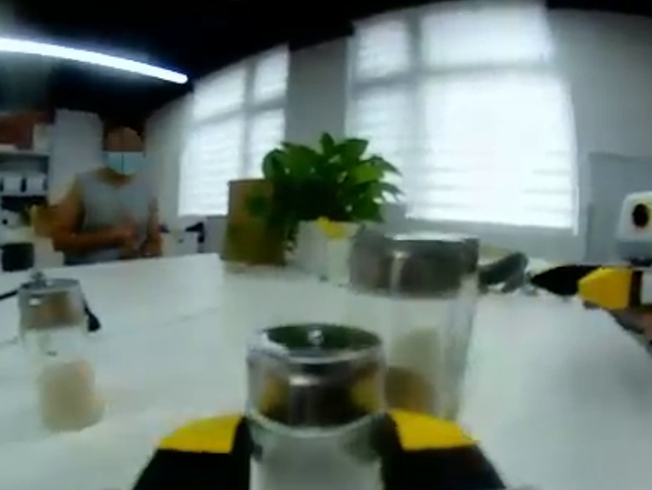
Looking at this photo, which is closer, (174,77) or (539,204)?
(539,204)

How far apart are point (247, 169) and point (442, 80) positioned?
2049mm

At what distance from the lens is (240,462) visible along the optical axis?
90 millimetres

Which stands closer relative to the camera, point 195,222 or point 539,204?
point 539,204

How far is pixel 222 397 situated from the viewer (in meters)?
0.223

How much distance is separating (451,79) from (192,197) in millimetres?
3111

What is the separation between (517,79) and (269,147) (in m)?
2.276

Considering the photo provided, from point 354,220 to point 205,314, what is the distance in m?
0.564

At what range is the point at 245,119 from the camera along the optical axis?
3.411 m

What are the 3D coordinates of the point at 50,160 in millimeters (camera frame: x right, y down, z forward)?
(-3753, -1217, 3564)

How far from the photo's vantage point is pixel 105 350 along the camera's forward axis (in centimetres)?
27.5

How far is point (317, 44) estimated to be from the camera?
113.16 inches

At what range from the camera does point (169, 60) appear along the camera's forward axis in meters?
3.543

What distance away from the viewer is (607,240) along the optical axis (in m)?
1.444

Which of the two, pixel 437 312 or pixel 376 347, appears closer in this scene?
pixel 376 347

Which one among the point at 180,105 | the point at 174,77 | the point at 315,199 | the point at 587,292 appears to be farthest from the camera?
the point at 180,105

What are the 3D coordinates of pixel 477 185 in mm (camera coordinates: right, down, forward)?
(1022, -407, 2168)

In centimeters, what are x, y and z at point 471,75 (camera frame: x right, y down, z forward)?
(104.8, -123.1, 214.6)

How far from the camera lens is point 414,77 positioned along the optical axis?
2390mm

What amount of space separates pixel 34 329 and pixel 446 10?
302.3 cm

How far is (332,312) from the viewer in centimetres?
48.2

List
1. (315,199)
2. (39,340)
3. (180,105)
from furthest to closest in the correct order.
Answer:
1. (180,105)
2. (315,199)
3. (39,340)
